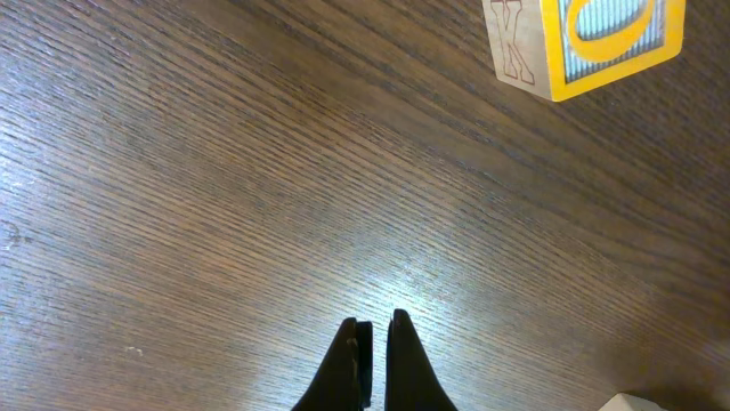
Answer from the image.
### What is the Euclidean distance between the spot at pixel 624,21 and the spot at pixel 511,273?
[A] 358mm
[B] 96mm
[C] 186mm
[B] 96mm

### Distance of the spot at pixel 169,303 from the lens?
[A] 20mm
[B] 138mm
[C] 72mm
[D] 38mm
[B] 138mm

### is the spot at pixel 511,273 nearer to camera compared to the spot at pixel 624,21
[A] No
[B] Yes
[A] No

### Please give distance of the spot at pixel 193,335 from the spot at pixel 104,365.
[A] 134mm
[B] 60mm
[C] 40mm
[D] 90mm
[C] 40mm

### Need the farther of the spot at pixel 99,139 and the spot at pixel 193,335 from the camera.
[A] the spot at pixel 193,335
[B] the spot at pixel 99,139
[A] the spot at pixel 193,335

### Quick one: depth of the spot at pixel 104,365?
[A] 72mm
[B] 308mm
[C] 149mm
[D] 639mm
[C] 149mm

